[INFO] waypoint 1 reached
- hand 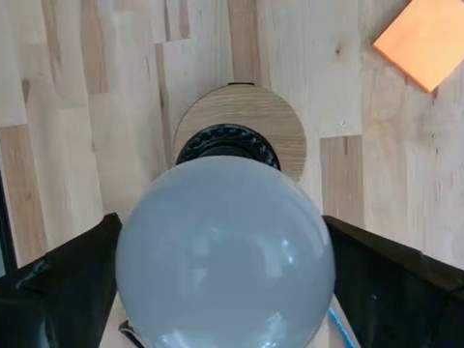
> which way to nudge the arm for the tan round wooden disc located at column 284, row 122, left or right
Right.
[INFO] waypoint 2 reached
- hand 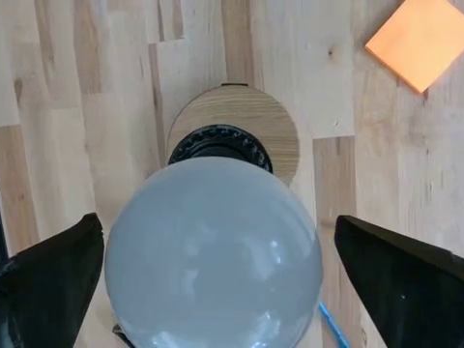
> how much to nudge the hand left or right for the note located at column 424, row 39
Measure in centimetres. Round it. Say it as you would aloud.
Right: twenty-two centimetres.
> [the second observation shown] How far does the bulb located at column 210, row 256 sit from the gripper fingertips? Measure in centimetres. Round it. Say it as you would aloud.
Three centimetres.
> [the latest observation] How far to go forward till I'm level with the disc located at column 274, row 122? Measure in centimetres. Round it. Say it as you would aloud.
Twenty-two centimetres.
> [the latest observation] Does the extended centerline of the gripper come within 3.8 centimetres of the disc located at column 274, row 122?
No.
